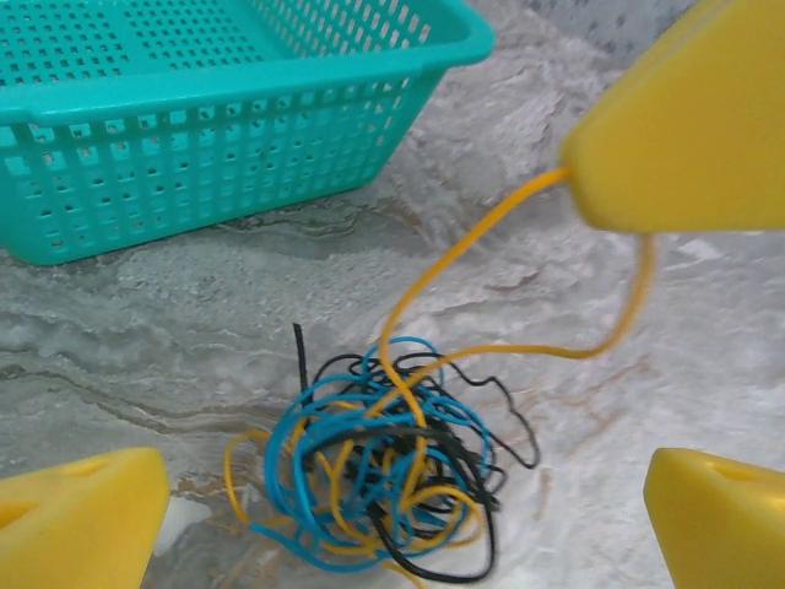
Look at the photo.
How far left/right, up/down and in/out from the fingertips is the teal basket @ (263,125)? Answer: left by 6.0 cm; up by 4.9 cm; forward by 14.2 cm
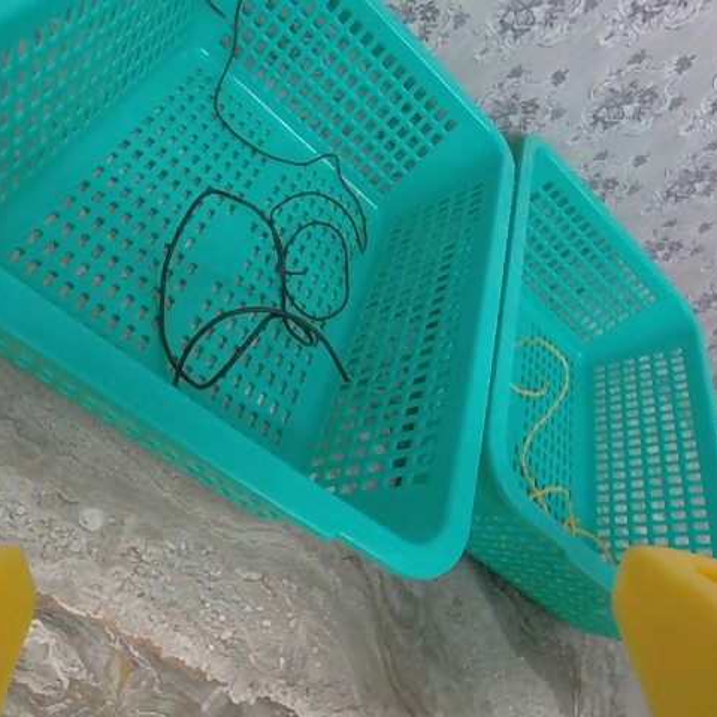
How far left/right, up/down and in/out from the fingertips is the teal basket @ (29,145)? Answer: left by 13.7 cm; up by 4.5 cm; forward by 21.9 cm
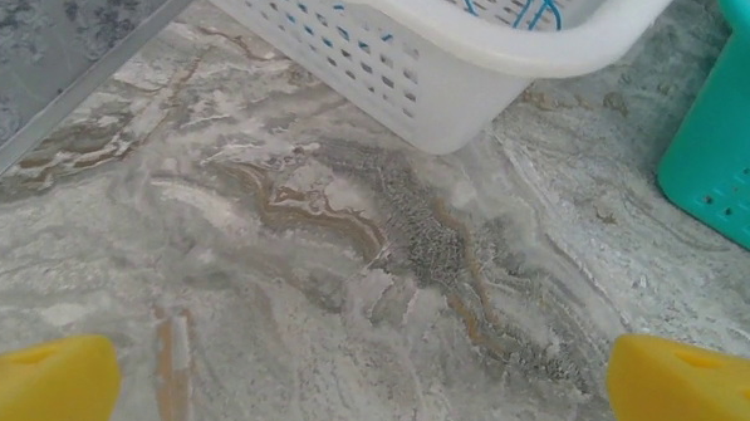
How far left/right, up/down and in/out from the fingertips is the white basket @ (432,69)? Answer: right by 2.3 cm; up by 3.4 cm; forward by 9.0 cm
